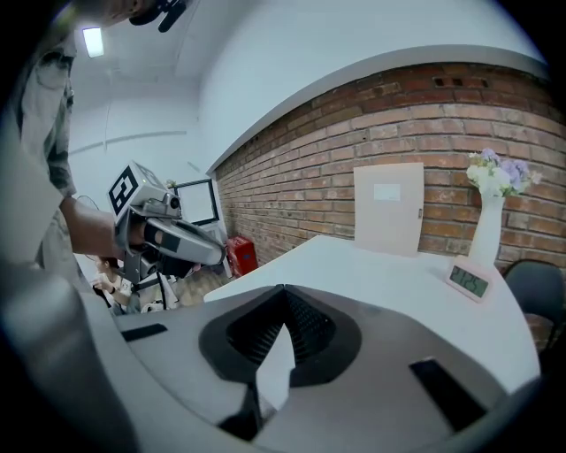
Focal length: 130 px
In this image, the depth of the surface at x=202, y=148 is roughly 1674 mm.
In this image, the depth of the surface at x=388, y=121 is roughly 359 mm.
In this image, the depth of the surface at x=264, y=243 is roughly 1226 mm.
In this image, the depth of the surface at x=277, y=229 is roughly 1029 mm.
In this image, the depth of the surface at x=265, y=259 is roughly 1302 mm.
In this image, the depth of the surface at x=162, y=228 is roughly 121 mm.
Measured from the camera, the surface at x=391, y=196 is 383 mm away.
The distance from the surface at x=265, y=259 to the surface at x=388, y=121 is 1345 mm.
